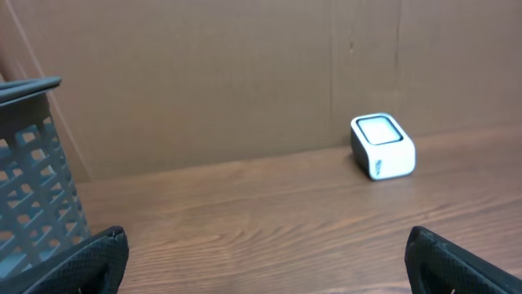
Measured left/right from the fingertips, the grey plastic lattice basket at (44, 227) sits 23.1 centimeters left.
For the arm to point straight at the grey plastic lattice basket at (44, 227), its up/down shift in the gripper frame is 12.6 centimeters down.
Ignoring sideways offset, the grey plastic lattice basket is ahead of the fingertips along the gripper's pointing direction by 14.1 centimeters.
